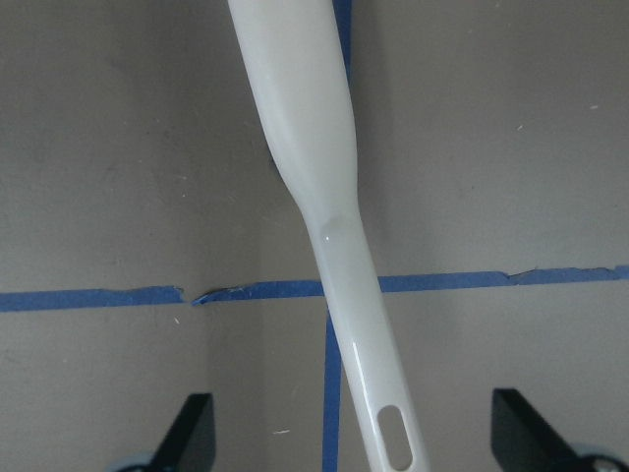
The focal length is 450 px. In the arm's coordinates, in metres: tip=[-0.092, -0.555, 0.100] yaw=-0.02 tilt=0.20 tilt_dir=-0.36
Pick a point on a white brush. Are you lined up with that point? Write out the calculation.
White brush: at (315, 147)
Spot straight below the gripper: (305, 312)
Gap right in the image ≈ -0.004 m
Gap up in the image ≈ 0.090 m
Image right, in the arm's axes = (cos(yaw), sin(yaw)) = (cos(-0.02), sin(-0.02)) = (1.000, -0.020)
Image up, in the arm's axes = (-sin(yaw), cos(yaw)) = (0.020, 1.000)
Move = gap right * image right + gap up * image up = -0.004 * (1.000, -0.020) + 0.090 * (0.020, 1.000) = (-0.002, 0.090) m
Target = tip + move = (-0.092, -0.555) + (-0.002, 0.090) = (-0.094, -0.465) m
Length of the move = sqrt((-0.002)^2 + 0.090^2) = 0.090 m
Lined up (within 0.02 m)? 0.090 >= 0.02, so no
